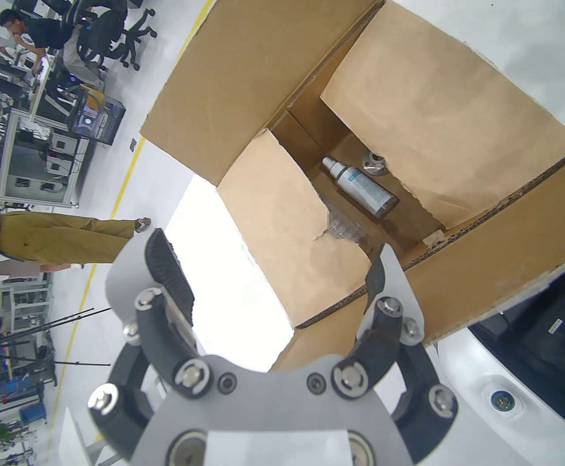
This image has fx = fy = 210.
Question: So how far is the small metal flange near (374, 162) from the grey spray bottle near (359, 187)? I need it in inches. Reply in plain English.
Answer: ~2.1 inches

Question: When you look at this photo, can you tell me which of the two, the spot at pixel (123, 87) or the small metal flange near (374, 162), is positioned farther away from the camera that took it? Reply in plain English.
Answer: Probably the spot at pixel (123, 87).

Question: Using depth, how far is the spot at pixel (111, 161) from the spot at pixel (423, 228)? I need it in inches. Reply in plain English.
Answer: Close to 119.7 inches.

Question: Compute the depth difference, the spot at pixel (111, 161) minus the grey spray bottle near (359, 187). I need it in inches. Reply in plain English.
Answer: About 79.3 inches further away.

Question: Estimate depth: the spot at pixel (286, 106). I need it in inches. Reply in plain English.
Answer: 11.5 inches or so.

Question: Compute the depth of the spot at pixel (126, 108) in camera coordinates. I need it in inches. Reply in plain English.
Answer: About 87.9 inches from the camera.

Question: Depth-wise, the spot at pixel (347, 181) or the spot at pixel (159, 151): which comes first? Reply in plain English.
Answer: Looks like the spot at pixel (347, 181).

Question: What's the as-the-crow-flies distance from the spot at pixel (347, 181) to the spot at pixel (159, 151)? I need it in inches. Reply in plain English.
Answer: I'd say 78.0 inches.

